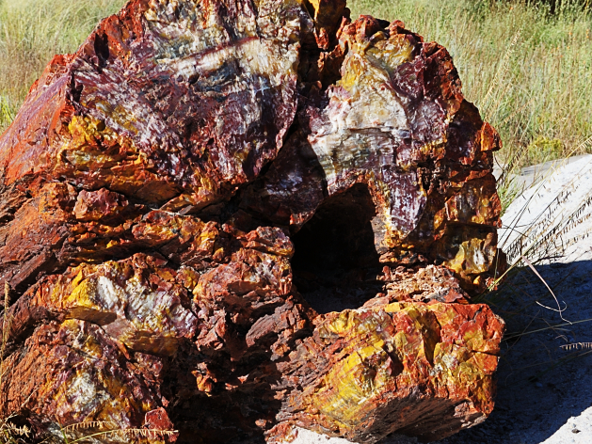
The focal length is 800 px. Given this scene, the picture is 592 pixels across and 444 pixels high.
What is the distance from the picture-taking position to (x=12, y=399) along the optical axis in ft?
7.38

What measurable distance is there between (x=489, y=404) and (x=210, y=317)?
0.76 meters

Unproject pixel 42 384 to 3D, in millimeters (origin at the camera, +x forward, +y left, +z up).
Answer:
(2179, 683, -438)

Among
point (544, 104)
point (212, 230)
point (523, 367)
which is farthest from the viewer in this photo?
point (544, 104)

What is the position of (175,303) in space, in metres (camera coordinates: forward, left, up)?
(2.08, 0.31, -0.21)

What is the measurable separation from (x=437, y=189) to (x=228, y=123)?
61 centimetres

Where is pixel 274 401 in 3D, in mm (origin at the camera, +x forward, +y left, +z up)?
(2297, 62, -510)

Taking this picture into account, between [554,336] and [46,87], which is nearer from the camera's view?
[46,87]

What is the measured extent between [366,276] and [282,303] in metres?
0.35

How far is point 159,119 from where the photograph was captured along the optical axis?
2.00m

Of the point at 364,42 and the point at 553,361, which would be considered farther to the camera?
the point at 553,361

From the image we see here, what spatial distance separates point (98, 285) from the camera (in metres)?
2.07

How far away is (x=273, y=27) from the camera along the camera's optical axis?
215 centimetres

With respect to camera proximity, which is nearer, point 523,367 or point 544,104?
point 523,367

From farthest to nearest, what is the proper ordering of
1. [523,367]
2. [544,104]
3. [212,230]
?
1. [544,104]
2. [523,367]
3. [212,230]

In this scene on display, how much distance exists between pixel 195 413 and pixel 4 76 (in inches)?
188

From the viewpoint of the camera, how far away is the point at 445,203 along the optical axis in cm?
223

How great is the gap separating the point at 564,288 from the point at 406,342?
46.0 inches

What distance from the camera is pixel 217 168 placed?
2.02 metres

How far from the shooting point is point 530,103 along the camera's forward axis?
541 centimetres

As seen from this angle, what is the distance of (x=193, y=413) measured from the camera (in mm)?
2319

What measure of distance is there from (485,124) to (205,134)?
0.77m

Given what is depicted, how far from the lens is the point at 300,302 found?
2.15m
